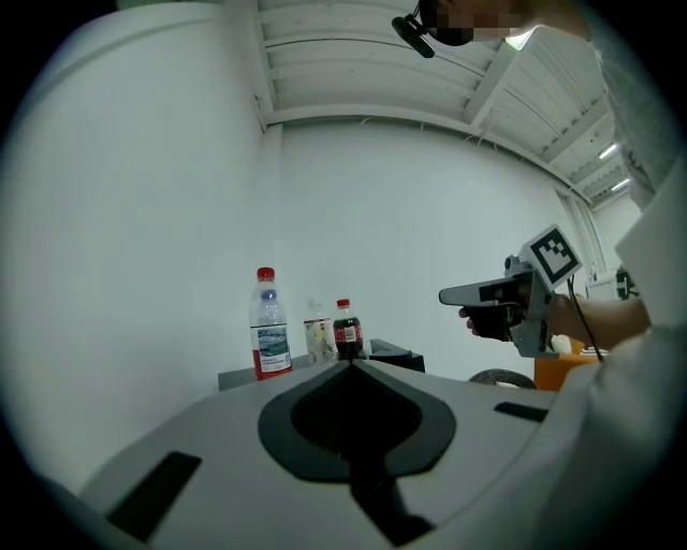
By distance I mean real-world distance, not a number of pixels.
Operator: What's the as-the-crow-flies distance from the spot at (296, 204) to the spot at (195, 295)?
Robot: Roughly 72.3 centimetres in a straight line.
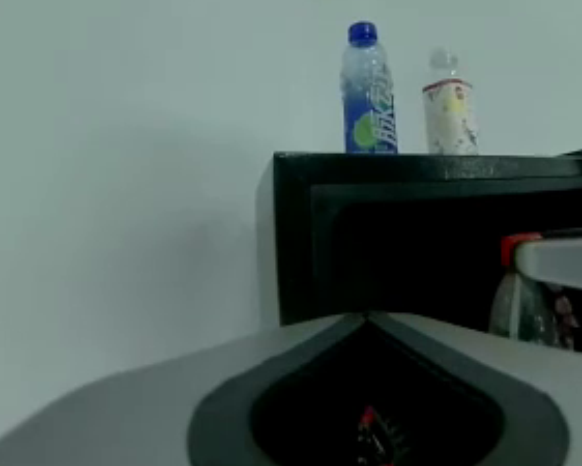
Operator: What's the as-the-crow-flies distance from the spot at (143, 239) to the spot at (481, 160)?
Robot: Roughly 39.7 centimetres in a straight line.
